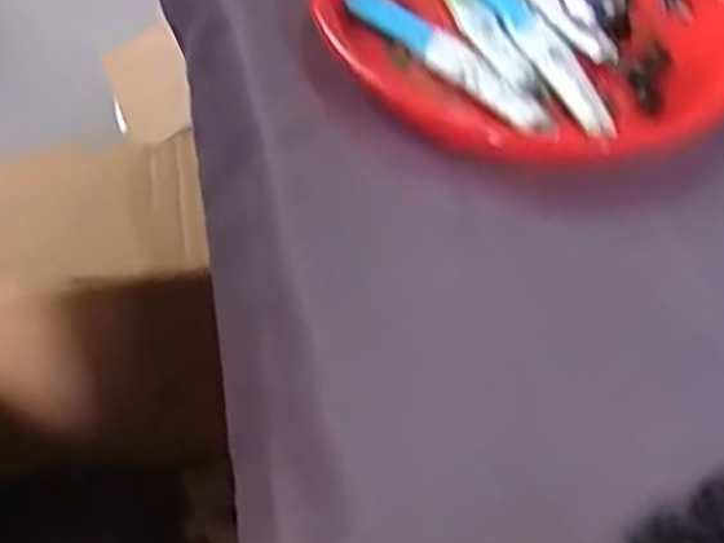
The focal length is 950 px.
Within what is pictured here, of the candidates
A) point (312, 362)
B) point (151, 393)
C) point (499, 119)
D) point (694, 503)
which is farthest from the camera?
point (151, 393)

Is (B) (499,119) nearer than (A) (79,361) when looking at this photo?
Yes

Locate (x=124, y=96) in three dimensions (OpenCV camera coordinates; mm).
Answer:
(-253, -186, 996)

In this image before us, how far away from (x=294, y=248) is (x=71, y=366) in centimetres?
40.1

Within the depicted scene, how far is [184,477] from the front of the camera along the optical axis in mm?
858

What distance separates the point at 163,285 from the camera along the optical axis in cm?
75.5

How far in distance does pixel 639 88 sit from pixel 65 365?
501 millimetres

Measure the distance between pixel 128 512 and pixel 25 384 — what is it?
163 millimetres

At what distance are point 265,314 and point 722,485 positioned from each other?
213mm

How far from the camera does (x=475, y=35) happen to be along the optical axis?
1.847 ft

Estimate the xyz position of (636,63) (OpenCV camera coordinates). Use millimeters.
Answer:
(159, -121, 559)

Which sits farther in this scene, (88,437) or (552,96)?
(88,437)

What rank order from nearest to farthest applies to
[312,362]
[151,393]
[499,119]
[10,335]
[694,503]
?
[694,503], [312,362], [499,119], [10,335], [151,393]

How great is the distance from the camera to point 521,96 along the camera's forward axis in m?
0.530

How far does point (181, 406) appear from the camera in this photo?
0.834 metres

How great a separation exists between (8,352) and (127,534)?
0.219m

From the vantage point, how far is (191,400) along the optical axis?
83.3cm

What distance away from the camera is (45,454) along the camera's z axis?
824mm

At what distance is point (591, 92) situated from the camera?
0.538 m

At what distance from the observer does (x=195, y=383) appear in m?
0.829

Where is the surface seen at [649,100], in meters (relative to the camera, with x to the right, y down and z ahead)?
(0.161, -0.096, 0.539)

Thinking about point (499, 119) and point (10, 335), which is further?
point (10, 335)

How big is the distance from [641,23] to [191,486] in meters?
0.549
